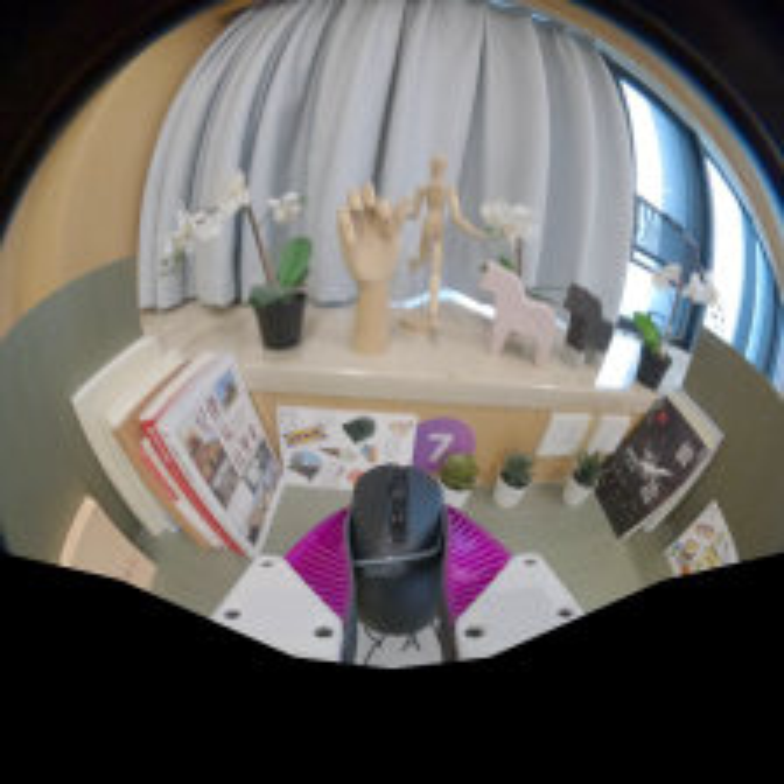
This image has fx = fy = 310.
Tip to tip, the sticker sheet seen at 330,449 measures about 20 centimetres.
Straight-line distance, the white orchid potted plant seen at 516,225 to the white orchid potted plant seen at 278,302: 40 centimetres.
